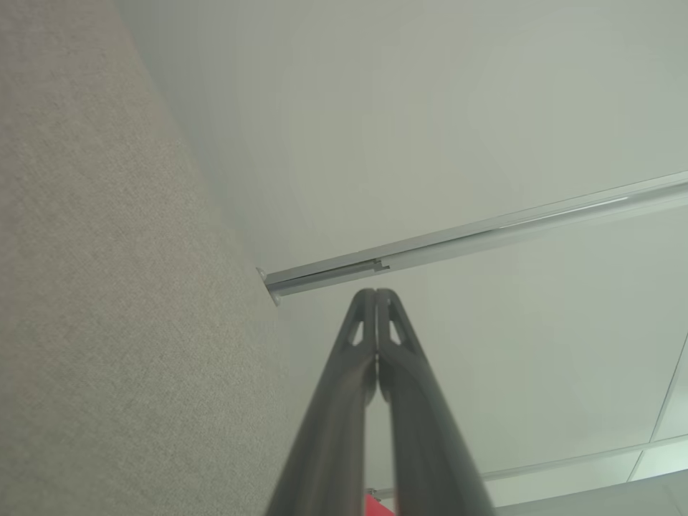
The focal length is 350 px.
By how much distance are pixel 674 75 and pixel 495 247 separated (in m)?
0.329

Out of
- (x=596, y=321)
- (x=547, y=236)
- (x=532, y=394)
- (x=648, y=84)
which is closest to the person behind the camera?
(x=648, y=84)

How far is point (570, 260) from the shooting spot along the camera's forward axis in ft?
1.847

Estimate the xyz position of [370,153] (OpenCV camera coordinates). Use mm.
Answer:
(38, -146, 492)

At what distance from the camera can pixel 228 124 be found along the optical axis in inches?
19.71

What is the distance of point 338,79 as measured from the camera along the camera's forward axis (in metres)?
0.448

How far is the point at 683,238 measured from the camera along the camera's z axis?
522mm

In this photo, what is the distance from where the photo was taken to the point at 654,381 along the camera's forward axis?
67.3cm

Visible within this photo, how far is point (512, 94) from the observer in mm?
437

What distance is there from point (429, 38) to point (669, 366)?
80.1 centimetres

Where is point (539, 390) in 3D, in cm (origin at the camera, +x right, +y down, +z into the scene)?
(42.1, 28.7, 70.3)

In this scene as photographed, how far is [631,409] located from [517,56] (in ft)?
2.665

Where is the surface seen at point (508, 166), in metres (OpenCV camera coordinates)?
(0.238, -0.134, 0.489)

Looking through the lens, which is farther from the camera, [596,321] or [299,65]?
[596,321]

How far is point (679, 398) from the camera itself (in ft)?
2.237

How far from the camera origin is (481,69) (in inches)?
16.76

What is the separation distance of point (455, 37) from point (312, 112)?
0.199 metres

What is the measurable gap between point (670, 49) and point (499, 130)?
9.11 inches

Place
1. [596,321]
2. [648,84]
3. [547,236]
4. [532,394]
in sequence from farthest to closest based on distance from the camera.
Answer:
[532,394], [596,321], [547,236], [648,84]

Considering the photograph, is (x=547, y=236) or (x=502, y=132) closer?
(x=502, y=132)

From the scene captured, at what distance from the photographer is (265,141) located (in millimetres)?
505

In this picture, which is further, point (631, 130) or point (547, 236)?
point (547, 236)

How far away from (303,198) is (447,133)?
229 mm
